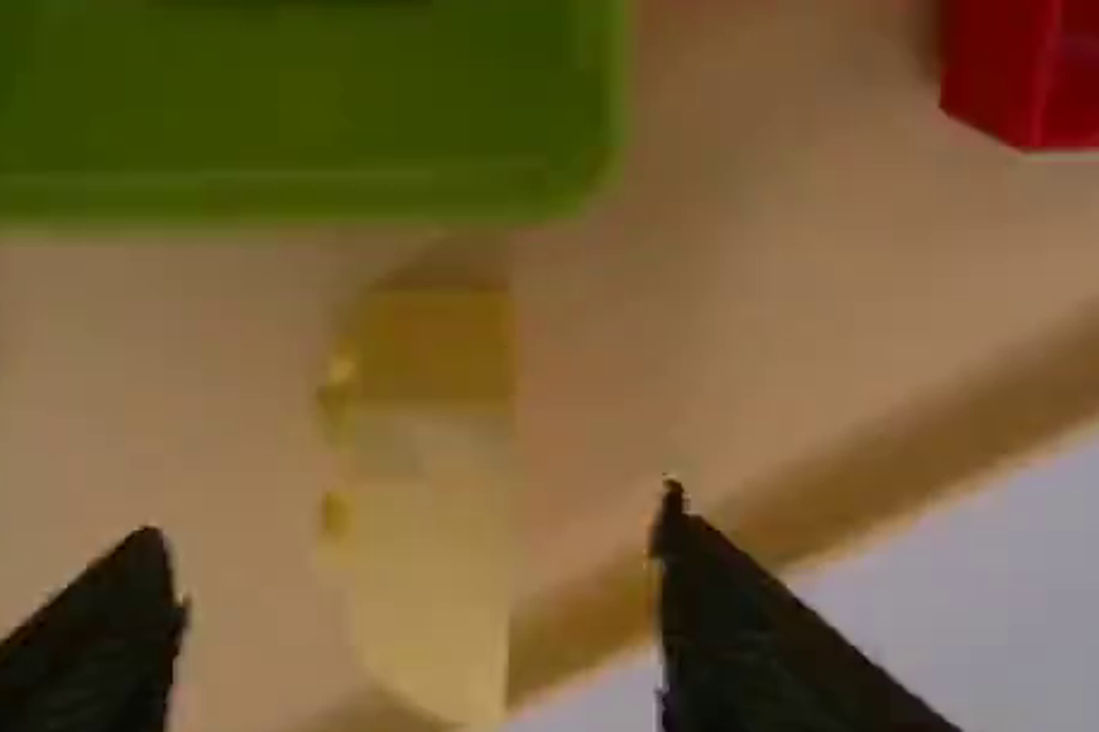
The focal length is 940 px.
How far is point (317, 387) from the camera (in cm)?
13.9
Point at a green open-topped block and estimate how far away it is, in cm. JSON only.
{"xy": [272, 106], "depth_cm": 8.7}
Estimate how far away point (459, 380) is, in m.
0.111
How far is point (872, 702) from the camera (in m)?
0.060
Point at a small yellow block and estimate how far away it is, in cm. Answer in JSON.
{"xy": [433, 488], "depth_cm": 10.9}
